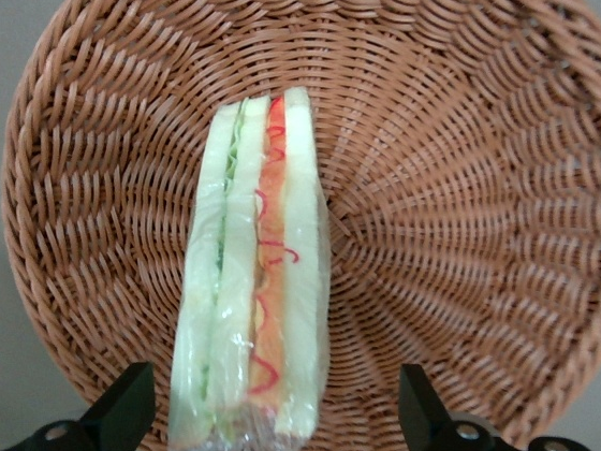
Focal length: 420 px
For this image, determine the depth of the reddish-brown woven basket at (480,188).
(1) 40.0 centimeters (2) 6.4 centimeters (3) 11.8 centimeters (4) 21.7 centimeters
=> (4)
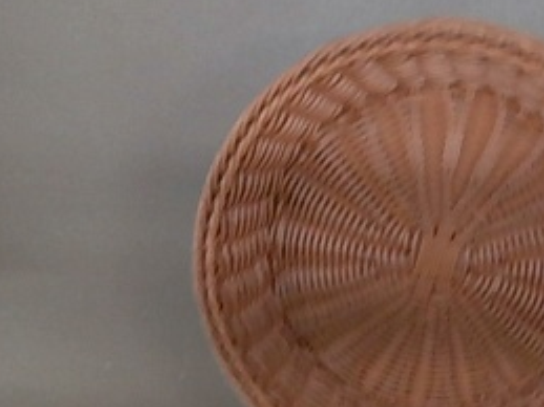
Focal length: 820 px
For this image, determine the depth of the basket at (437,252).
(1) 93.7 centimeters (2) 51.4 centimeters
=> (2)
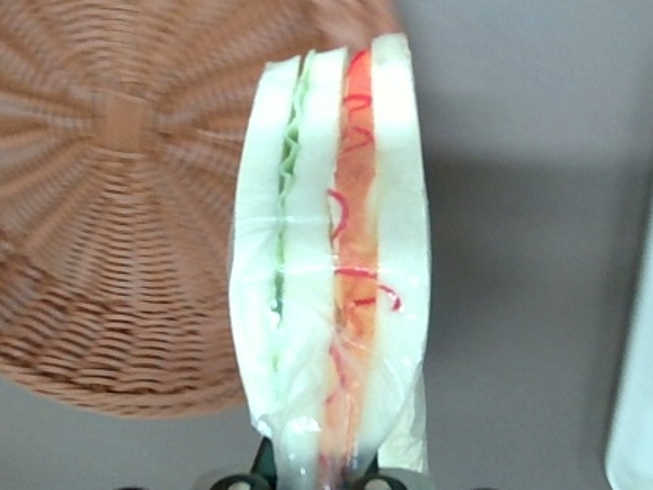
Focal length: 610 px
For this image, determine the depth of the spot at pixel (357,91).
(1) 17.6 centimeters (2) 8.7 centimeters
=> (1)
